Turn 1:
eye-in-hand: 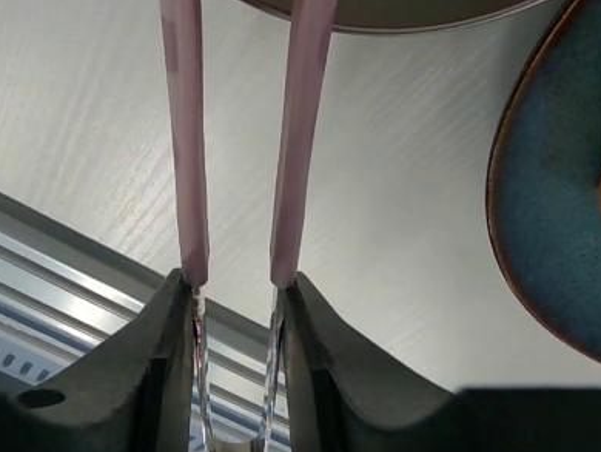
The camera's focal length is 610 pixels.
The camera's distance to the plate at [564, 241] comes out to 8 inches.
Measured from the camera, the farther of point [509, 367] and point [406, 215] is point [509, 367].
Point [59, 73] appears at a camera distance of 8 inches.
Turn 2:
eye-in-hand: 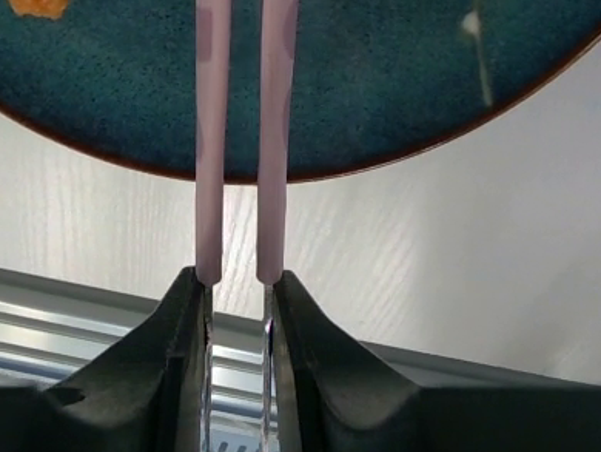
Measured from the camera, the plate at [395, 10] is 6 inches away.
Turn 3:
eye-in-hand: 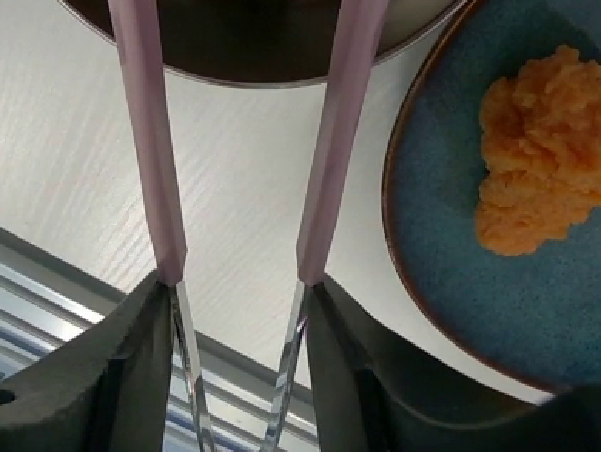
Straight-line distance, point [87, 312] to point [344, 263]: 5 inches.
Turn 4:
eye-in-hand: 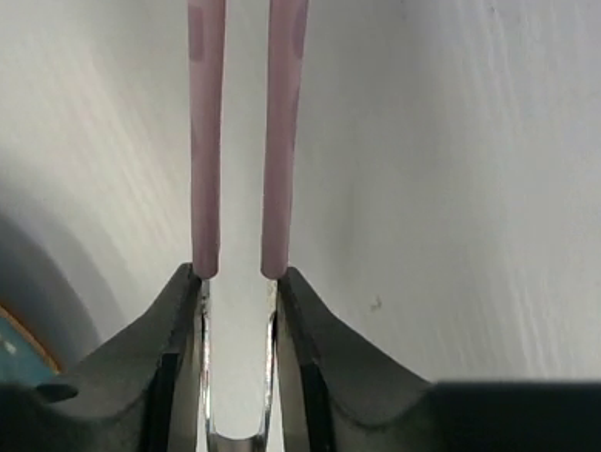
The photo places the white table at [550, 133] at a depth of 7 inches.
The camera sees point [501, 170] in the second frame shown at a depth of 9 inches.
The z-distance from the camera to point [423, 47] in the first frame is 7 inches.
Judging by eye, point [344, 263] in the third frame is 10 inches from the camera.
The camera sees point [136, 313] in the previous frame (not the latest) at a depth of 4 inches.
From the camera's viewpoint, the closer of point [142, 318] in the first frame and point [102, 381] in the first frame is point [102, 381] in the first frame.
